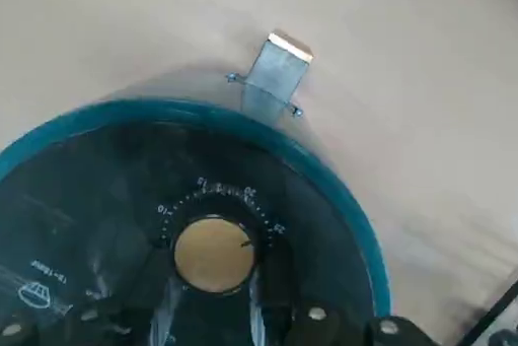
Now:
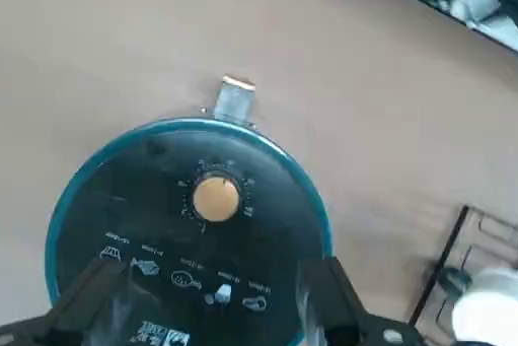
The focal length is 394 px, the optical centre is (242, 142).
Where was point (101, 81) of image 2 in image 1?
[112, 9]
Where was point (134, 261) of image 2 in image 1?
[70, 309]
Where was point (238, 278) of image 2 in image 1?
out of view
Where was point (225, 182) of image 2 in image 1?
[236, 228]
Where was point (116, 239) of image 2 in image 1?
[46, 274]
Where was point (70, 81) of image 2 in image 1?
[73, 2]
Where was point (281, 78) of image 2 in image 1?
[344, 47]
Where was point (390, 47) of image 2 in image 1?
[503, 30]
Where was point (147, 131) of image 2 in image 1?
[120, 112]
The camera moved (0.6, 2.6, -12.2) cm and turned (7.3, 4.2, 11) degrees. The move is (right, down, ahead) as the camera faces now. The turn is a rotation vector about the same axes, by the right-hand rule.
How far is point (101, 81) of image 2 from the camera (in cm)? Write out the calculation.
Same point in image 1: (112, 9)
Lens distortion: small
Corrected for the turn = (112, 9) rotated by (-7.3, -4.2, -11) degrees = (65, 89)
Shift in x = 65 − 101 = -36 px
Pixels from centre = 65 − 242 = -177 px
Depth = (focal length × move right − pixels from centre × move ahead) ÷ shift = (394 × 0.6 − (-177) × (-12.2)) ÷ (-36) = (236.4 − 2159.4) ÷ (-36) = -1923 ÷ (-36) = 53.4 cm
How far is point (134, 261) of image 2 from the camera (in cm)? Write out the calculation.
Same point in image 1: (70, 309)
Lens distortion: small
Corrected for the turn = (70, 309) rotated by (-7.3, -4.2, -11) degrees = (65, 416)
Shift in y = 416 − 261 = 155 px
Pixels from centre = 416 − 142 = 274 px
Depth = (focal length × move down − pixels from centre × move ahead) ÷ shift = (394 × 2.6 − 274 × (-12.2)) ÷ 155 = (1024.4 − (-3342.8)) ÷ 155 = 4367.2 ÷ 155 = 28.2 cm
